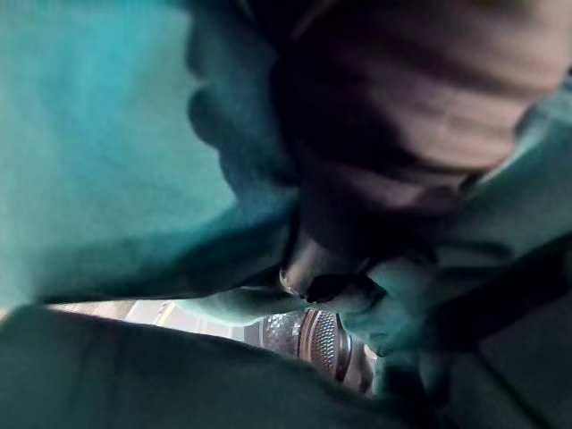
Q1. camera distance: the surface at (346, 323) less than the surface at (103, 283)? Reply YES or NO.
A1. NO

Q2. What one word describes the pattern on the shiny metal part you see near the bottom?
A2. Dotted

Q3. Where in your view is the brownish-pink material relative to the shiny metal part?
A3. Above the shiny metal part

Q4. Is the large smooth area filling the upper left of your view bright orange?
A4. No, the large area at the upper left is teal.

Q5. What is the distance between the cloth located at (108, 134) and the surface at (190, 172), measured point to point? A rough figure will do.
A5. 2 centimetres

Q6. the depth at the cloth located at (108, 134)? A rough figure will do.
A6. 6 centimetres

